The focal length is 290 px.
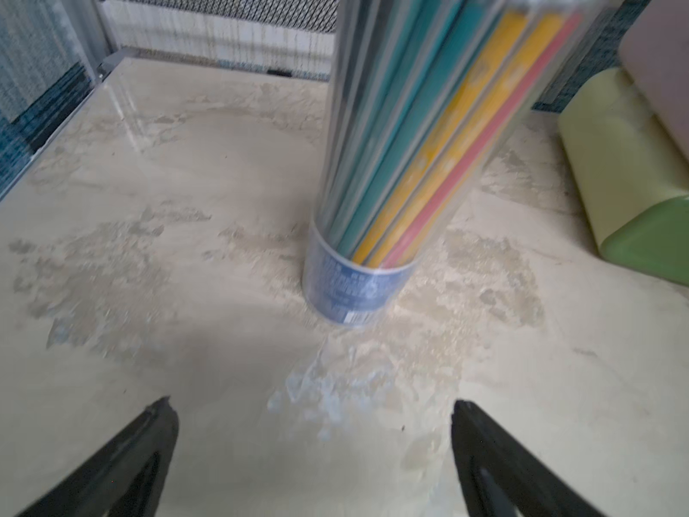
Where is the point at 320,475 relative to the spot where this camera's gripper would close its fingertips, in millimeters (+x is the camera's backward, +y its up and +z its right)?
(-55, -56, -4)

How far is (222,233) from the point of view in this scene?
21.7 cm

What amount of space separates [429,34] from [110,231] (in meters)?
0.238

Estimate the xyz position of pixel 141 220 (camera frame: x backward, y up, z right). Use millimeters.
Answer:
(-210, 27, -158)

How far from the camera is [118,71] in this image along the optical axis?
308 millimetres

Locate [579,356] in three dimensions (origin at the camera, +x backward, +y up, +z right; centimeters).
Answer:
(-22.0, -6.4, 16.2)

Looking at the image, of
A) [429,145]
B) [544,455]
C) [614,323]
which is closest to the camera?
[429,145]

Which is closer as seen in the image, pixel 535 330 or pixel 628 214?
pixel 535 330

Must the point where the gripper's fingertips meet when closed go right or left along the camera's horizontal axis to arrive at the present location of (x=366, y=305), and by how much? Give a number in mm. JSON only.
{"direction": "right", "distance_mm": 21}

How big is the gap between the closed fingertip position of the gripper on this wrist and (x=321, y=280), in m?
0.079

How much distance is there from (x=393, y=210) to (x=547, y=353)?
0.178 m

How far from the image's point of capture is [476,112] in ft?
0.266

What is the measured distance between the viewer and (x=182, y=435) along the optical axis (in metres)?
0.146

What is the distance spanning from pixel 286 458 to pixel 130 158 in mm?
260

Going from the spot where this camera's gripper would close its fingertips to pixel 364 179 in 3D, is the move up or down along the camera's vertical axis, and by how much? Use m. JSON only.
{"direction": "up", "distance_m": 0.075}

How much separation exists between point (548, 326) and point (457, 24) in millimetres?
226

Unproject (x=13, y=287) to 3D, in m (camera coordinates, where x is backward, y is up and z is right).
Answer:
(-0.166, -0.017, -0.212)

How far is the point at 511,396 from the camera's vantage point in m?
0.194

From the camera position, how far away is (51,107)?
0.977ft

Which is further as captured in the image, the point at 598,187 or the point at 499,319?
the point at 598,187

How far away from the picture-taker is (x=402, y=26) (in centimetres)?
6.9

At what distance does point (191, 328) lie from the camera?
175 millimetres

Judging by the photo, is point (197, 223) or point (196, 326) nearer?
point (196, 326)

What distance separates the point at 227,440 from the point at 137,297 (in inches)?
4.06

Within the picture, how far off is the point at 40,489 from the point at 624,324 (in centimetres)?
37.7

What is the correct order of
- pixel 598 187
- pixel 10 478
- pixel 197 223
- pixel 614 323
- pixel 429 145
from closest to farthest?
1. pixel 429 145
2. pixel 10 478
3. pixel 197 223
4. pixel 614 323
5. pixel 598 187

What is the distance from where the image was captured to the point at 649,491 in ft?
0.595
